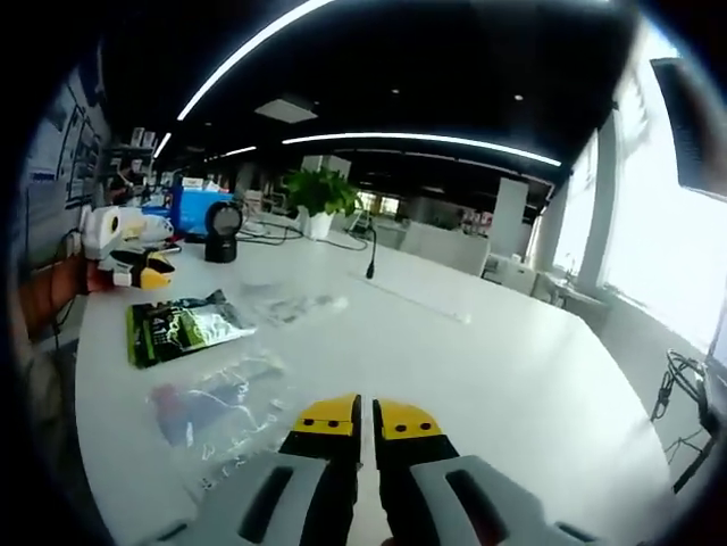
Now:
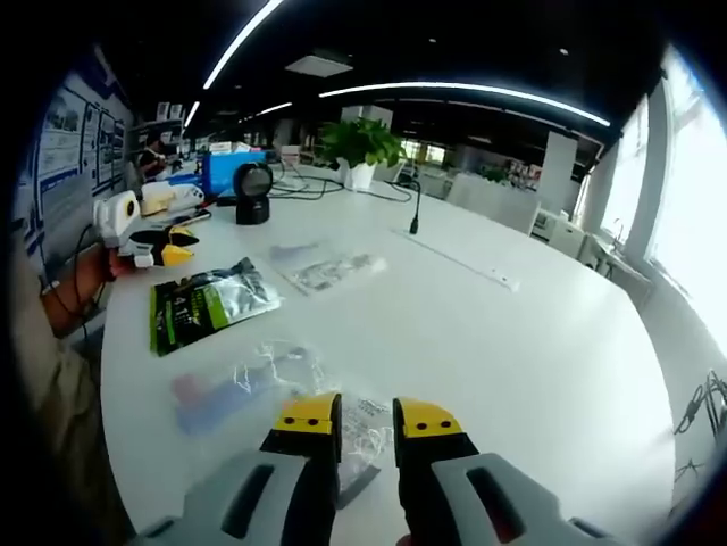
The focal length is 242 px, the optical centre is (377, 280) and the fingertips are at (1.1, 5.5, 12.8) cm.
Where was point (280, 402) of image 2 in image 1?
[258, 417]
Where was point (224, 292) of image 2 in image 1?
[200, 318]
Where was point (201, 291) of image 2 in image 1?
[178, 315]
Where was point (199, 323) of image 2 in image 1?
[177, 343]
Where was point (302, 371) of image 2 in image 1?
[278, 391]
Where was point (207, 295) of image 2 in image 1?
[184, 319]
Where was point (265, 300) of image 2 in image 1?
[239, 328]
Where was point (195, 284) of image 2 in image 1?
[172, 309]
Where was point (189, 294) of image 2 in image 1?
[166, 316]
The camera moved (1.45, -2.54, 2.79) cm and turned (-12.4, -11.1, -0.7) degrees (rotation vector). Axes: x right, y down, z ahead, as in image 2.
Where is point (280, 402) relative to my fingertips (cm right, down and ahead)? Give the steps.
In image 1: (258, 417)
Lens distortion: too large to triangulate
Estimated depth: about 16.0 cm
Right of the camera: about -7.6 cm
Down from the camera: about 9.4 cm
From the fingertips = (right, down, depth) - fingertips = (-7.6, 9.4, 16.0) - (1.1, 5.5, 12.8) = (-8.7, 3.9, 3.2) cm
Between the fingers? no
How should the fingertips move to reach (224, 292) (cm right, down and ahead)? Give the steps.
In image 1: (200, 318)
Lens distortion: too large to triangulate
Estimated depth: about 24.1 cm
Right of the camera: about -17.9 cm
Down from the camera: about 1.4 cm
From the fingertips = (right, down, depth) - fingertips = (-17.9, 1.4, 24.1) - (1.1, 5.5, 12.8) = (-19.0, -4.1, 11.3) cm
Between the fingers? no
